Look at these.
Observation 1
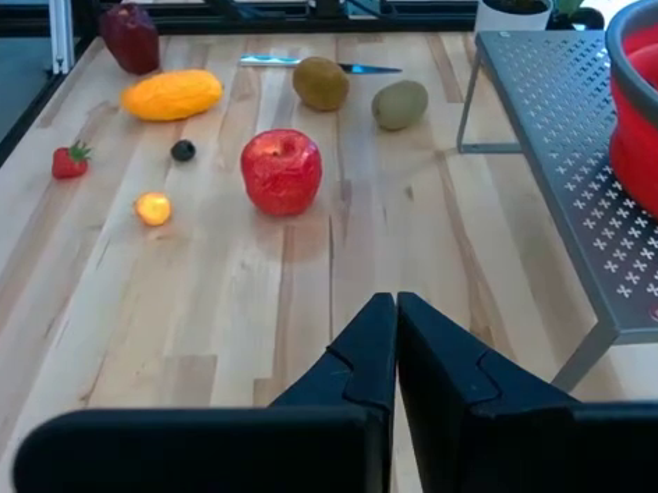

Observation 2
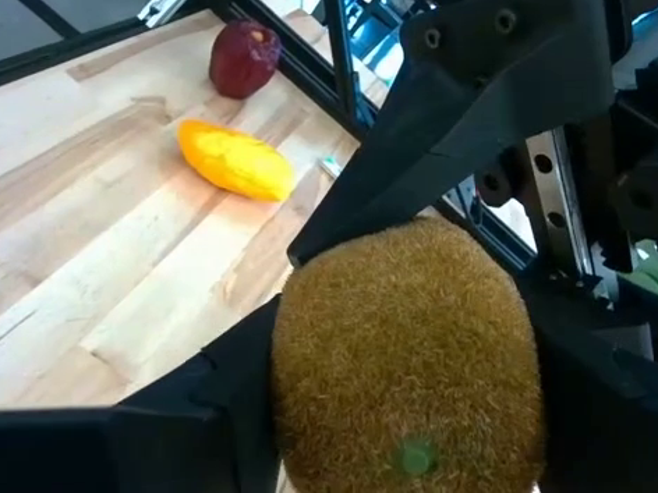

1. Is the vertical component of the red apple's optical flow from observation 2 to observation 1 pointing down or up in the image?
down
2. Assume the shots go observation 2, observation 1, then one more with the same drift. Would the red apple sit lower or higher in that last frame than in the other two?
lower
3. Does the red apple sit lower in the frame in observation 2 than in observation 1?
no
